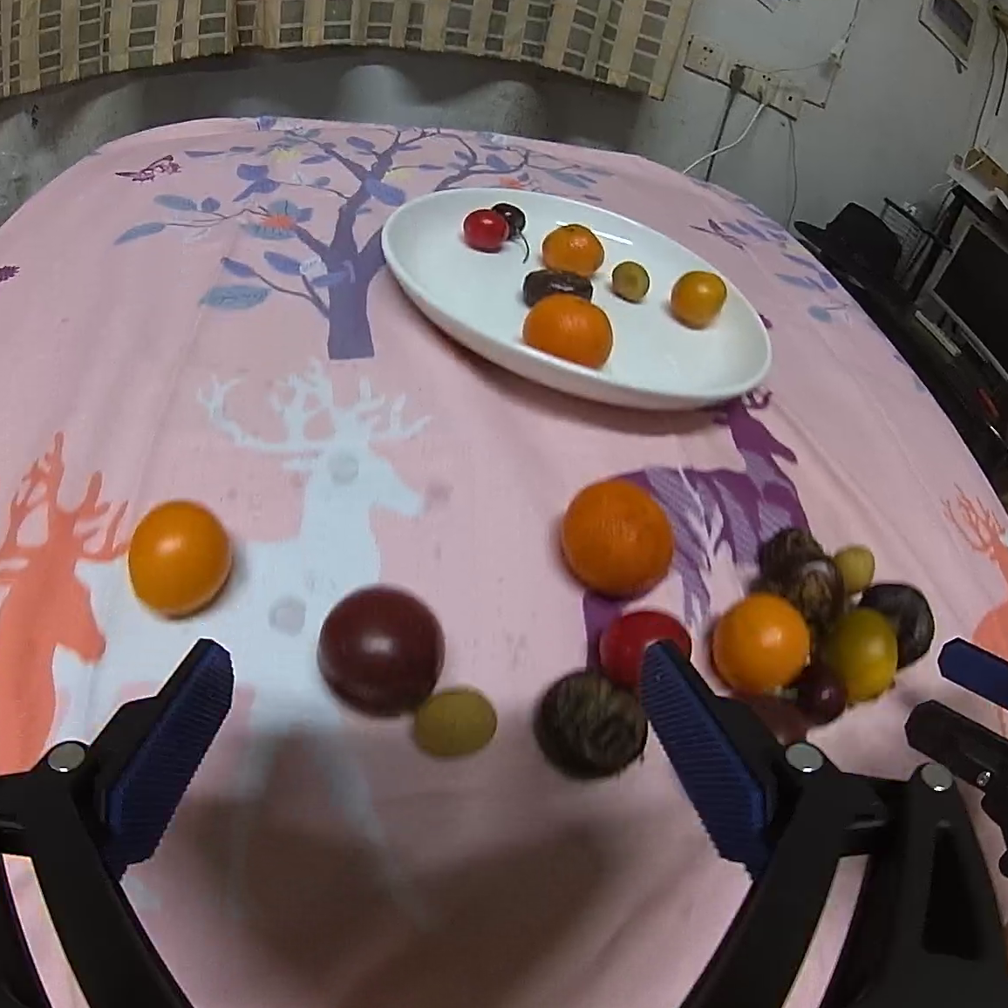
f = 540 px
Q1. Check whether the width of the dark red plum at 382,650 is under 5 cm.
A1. Yes.

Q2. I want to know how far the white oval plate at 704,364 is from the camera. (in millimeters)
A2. Relative to the camera, the white oval plate at 704,364 sits at a depth of 304 mm.

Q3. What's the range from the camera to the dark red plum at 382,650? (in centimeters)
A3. Measured from the camera, the dark red plum at 382,650 is 14.2 cm away.

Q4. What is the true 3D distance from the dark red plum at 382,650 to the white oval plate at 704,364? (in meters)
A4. Measured point to point, the dark red plum at 382,650 and the white oval plate at 704,364 are 0.278 m apart.

